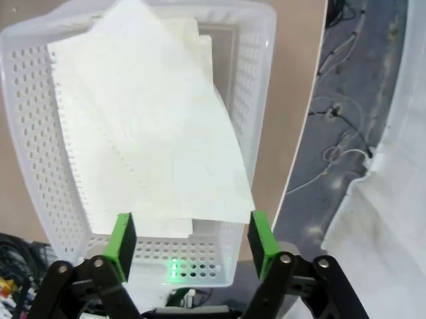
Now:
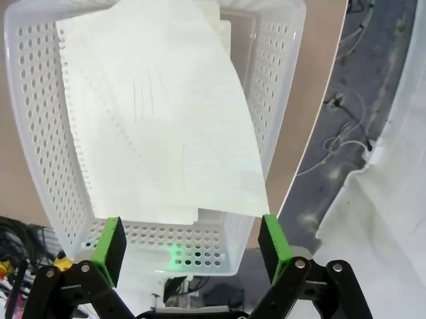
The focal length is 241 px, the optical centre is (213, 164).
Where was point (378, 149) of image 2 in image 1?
[378, 156]
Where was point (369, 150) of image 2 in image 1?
[370, 157]
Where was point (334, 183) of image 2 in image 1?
[337, 192]
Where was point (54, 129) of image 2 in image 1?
[49, 147]
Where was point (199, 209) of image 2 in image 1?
[193, 220]
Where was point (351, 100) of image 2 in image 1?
[349, 108]
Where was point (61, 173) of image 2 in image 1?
[57, 188]
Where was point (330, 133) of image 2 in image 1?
[329, 143]
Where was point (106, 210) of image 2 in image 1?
[103, 225]
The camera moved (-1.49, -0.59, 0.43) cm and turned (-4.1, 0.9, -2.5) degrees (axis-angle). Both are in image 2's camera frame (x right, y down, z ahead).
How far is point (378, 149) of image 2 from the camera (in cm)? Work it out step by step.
Match in image 1: (378, 156)
Lens distortion: too large to triangulate
Depth by eye ~ 121.2 cm
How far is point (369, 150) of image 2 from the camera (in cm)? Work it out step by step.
Match in image 1: (370, 157)
Lens distortion: too large to triangulate
Depth by eye ~ 127.7 cm
